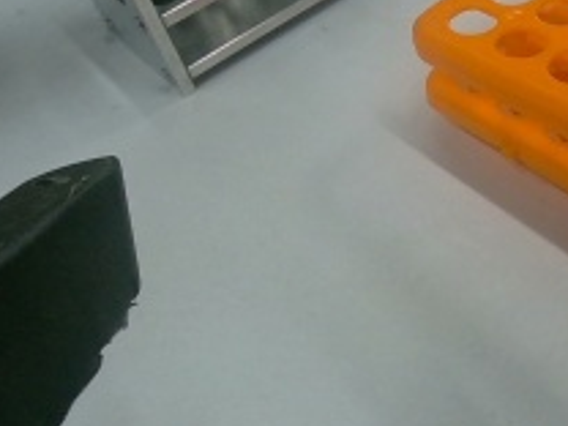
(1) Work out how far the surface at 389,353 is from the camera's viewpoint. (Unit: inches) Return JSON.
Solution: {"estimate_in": 7.4}
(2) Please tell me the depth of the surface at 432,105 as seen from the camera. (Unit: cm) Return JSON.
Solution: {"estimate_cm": 23.0}
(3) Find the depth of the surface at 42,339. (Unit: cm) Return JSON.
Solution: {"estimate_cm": 7.5}
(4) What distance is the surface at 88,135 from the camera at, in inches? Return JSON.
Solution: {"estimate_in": 12.0}
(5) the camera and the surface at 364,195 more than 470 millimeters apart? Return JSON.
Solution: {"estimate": false}
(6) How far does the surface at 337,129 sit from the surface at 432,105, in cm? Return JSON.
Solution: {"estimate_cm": 4.6}
